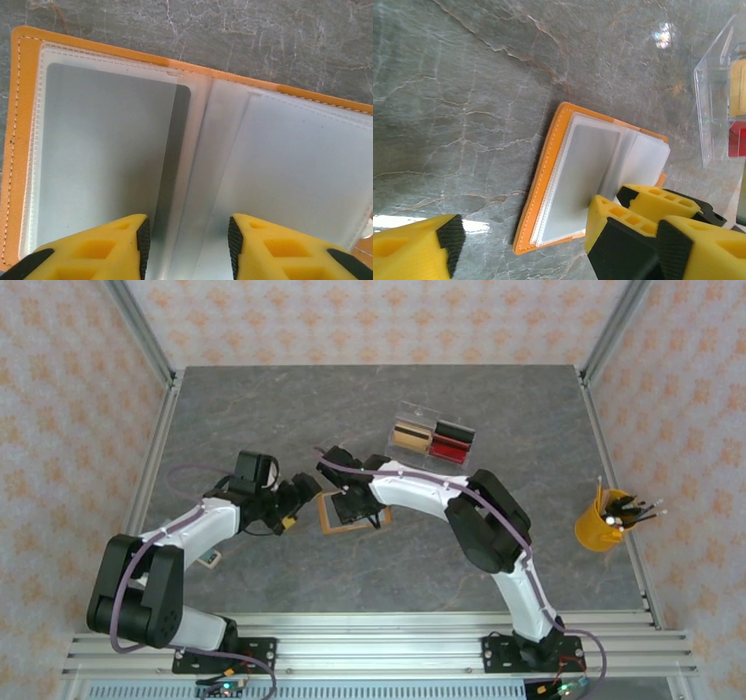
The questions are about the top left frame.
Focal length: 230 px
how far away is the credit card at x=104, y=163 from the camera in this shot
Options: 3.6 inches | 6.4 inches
3.6 inches

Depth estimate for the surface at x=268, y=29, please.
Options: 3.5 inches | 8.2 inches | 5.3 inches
3.5 inches

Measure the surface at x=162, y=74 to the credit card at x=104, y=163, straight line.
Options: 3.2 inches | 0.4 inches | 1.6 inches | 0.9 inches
1.6 inches

